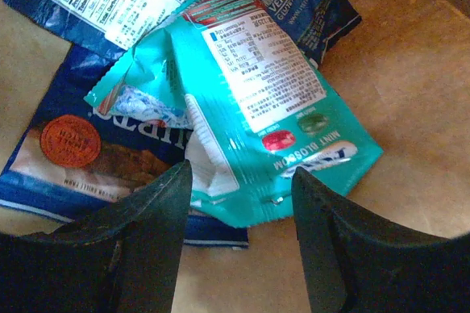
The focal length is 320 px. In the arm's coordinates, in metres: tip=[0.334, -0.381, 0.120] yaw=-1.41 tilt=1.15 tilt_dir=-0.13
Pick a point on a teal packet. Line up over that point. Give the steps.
Teal packet: at (265, 99)
Going straight down, the gripper lands at: (226, 175)
Gap right in the picture: about 0.016 m
Gap up in the picture: about 0.039 m
Picture right, in the arm's axes = (cos(yaw), sin(yaw)) = (cos(-1.41), sin(-1.41)) = (0.160, -0.987)
Picture up, in the arm's axes = (-sin(yaw), cos(yaw)) = (0.987, 0.160)
Move = gap right * picture right + gap up * picture up = 0.016 * (0.160, -0.987) + 0.039 * (0.987, 0.160) = (0.041, -0.010) m
New position = tip + move = (0.334, -0.381) + (0.041, -0.010) = (0.375, -0.391) m
Distance to move = sqrt(0.041^2 + (-0.010)^2) = 0.042 m
Lined up already (within 0.02 m)? 0.042 >= 0.02, so no
